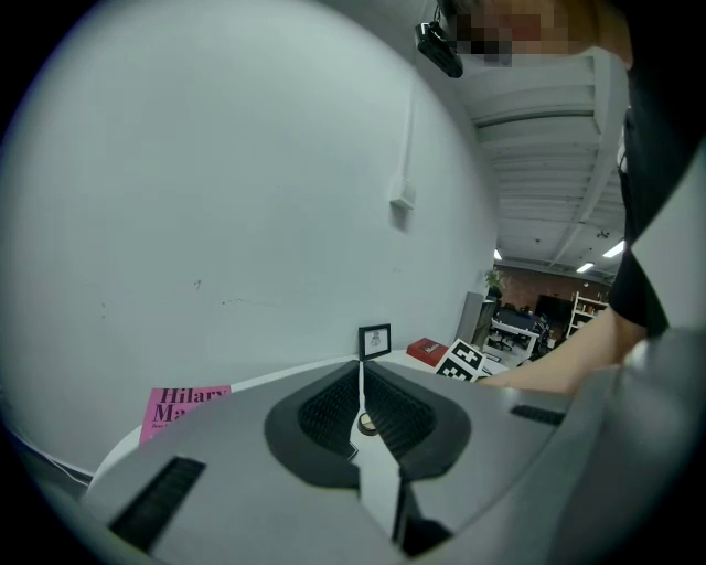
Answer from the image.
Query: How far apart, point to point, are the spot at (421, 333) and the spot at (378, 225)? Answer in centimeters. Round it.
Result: It comes to 61 centimeters.
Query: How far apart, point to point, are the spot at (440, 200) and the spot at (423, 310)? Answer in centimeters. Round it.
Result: It comes to 55 centimeters.
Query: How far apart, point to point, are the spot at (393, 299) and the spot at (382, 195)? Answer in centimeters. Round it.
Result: It comes to 37 centimeters.
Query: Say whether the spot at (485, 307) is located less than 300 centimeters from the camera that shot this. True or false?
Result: True.
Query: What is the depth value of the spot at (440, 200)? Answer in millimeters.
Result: Looks like 719 millimeters.
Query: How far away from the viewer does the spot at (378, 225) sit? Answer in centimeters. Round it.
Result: The camera is 52 centimeters from the spot at (378, 225).
